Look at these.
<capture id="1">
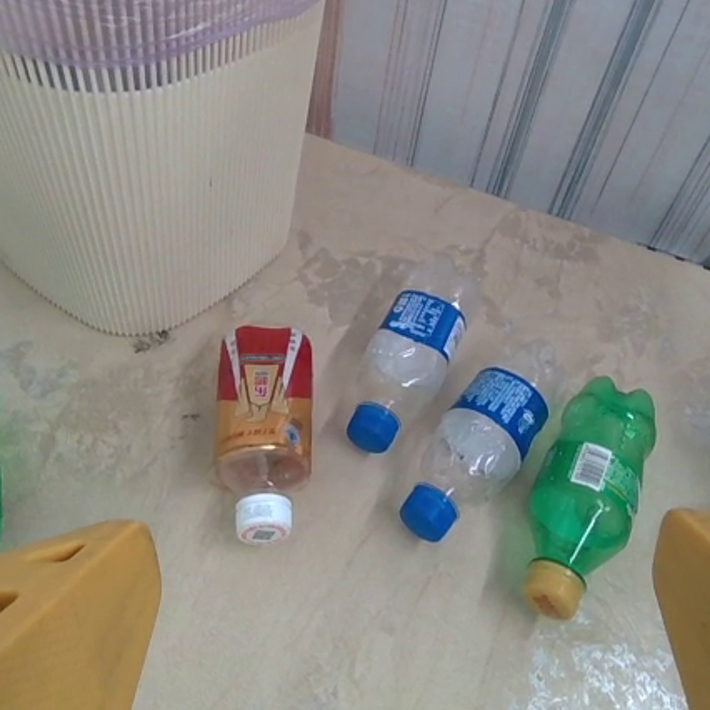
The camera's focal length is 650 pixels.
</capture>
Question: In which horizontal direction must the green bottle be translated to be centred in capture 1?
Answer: Left

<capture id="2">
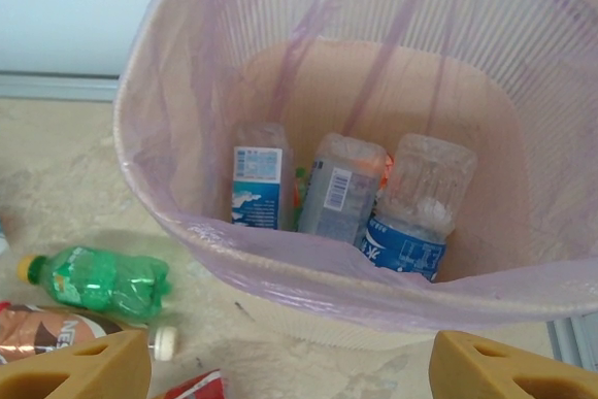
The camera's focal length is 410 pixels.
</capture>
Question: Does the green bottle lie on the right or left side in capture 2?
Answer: Left

